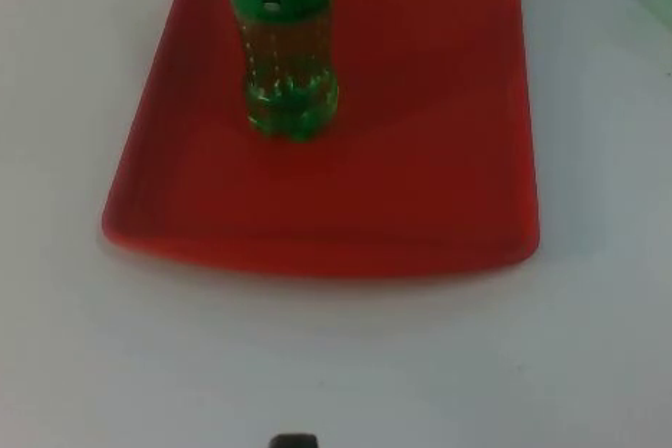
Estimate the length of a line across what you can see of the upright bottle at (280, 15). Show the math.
Physical size ≈ 5.5 cm
Opposite edges: (236, 17), (331, 14)
Size in the image = sqrt((331 - 236)^2 + (17 - 14)^2) = 95 px
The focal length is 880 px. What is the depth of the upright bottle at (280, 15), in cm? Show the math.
Depth = focal length * physical size / size in the image = 880 * 5.5 / 95 = 50.9 cm
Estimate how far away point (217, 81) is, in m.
0.610
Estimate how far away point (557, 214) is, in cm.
53.3
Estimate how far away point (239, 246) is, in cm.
48.9
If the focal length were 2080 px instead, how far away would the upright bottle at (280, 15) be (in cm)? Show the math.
Depth = focal length * physical size / size in the image = 2080 * 5.5 / 95 = 120.4 cm
